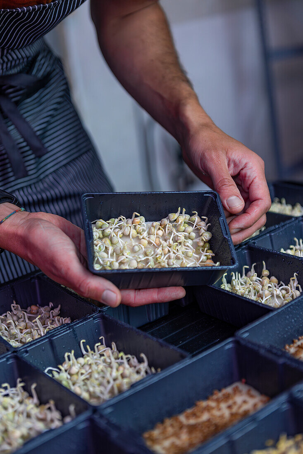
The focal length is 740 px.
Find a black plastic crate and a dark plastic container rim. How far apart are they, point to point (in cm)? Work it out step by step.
Black plastic crate: pixel (91, 336), depth ≈ 79.1 cm
Dark plastic container rim: pixel (158, 269), depth ≈ 73.8 cm
Difference in the image plane ≈ 10.2 cm
Depth difference = 79.1 - 73.8 = 5.3 cm
Straight-line distance = √(difference in the image plane² + depth difference²) = √(10.2² + 5.3²) = 11.5 cm
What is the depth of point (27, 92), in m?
1.021
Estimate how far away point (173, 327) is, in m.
0.828
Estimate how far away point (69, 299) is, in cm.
84.3
